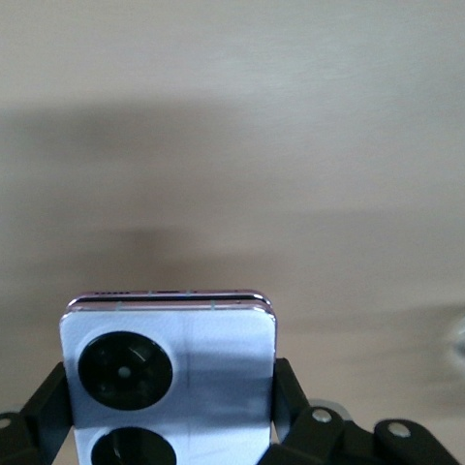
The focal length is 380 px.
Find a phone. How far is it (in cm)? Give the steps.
Position in the image: (169, 368)
Edge pixels: (68, 379), (271, 376)
Apparent span = sqrt((271 - 68)^2 + (379 - 376)^2) = 203 px
Physical span: about 7.1 cm
Depth = focal length * physical span / apparent span = 380 * 7.1 / 203 = 13.3 cm
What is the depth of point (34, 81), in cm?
22.2
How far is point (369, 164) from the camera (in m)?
0.233
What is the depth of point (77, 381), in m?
0.132
